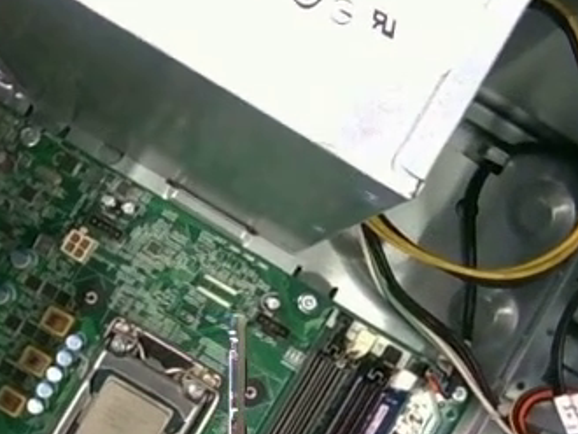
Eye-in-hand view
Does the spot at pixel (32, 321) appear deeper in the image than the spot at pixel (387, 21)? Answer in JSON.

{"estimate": true}

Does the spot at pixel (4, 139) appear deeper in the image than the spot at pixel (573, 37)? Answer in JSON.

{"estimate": true}

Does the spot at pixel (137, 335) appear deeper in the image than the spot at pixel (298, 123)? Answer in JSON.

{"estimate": true}

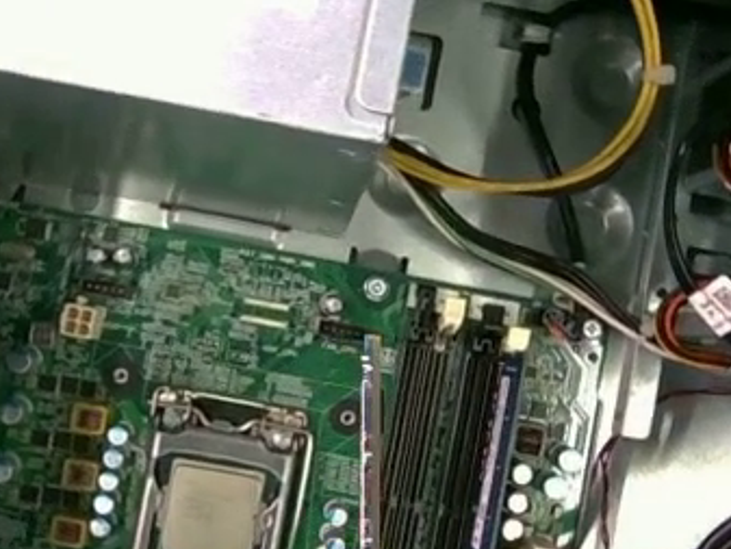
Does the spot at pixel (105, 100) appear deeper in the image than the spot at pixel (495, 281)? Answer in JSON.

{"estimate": false}

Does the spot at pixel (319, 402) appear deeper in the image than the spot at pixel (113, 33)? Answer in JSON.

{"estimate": true}

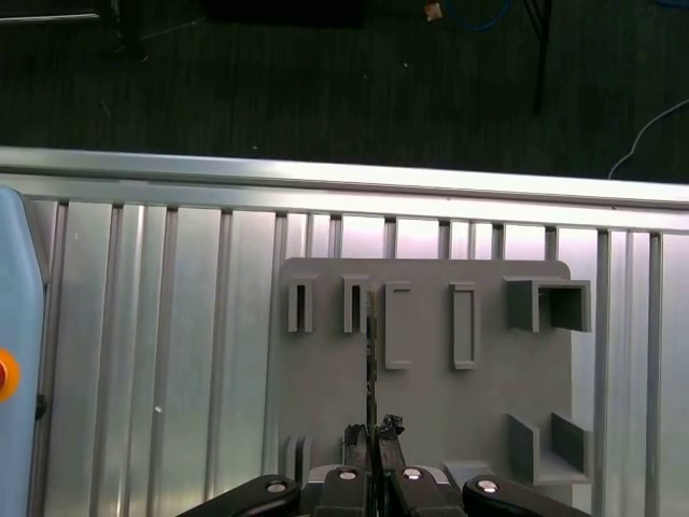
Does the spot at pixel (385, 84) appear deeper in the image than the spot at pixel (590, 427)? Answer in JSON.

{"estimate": true}

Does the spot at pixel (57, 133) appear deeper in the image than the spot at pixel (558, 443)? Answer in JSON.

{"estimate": true}

